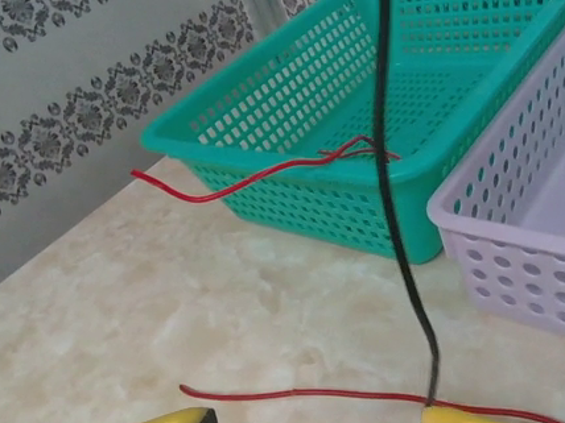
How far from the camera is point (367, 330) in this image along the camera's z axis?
0.318m

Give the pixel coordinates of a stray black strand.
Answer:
(390, 206)

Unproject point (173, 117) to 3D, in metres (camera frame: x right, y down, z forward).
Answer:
(-0.088, -0.076, 0.432)

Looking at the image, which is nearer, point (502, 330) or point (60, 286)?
point (502, 330)

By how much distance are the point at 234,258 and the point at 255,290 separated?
4.8 cm

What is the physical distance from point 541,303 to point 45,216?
55.3 cm

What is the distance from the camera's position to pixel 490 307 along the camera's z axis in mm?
286

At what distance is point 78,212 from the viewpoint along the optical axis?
0.649 m

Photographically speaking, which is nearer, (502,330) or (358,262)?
(502,330)

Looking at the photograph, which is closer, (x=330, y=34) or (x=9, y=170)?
(x=330, y=34)

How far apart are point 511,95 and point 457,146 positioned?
0.070 meters

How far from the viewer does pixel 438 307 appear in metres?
0.311

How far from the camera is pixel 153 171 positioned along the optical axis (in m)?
0.620

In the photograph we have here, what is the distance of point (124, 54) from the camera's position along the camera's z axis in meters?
0.656

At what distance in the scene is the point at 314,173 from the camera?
282mm

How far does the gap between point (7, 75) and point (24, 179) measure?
11.2cm

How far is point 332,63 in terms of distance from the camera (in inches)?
21.46

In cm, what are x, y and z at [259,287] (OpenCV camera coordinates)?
(-1.7, 5.7, 38.6)
